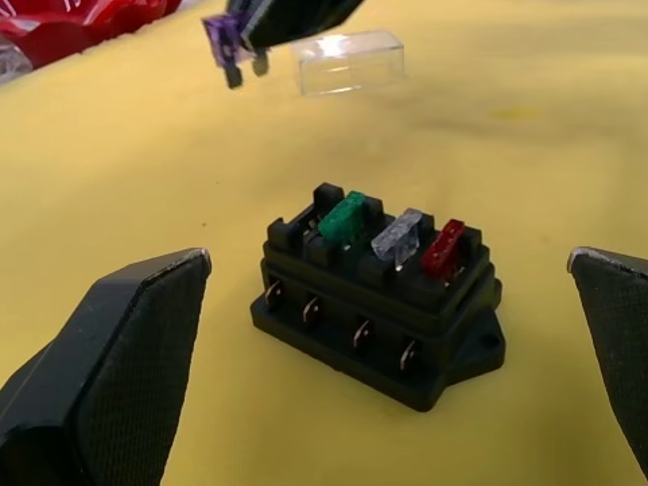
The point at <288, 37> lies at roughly 14.6 cm from the camera.
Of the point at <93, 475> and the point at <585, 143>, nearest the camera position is the point at <93, 475>.
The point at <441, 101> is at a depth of 29.6 cm.
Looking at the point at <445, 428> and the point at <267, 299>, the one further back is the point at <267, 299>.
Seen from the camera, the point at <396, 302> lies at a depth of 13.8 cm.
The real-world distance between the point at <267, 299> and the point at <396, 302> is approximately 4.5 cm.
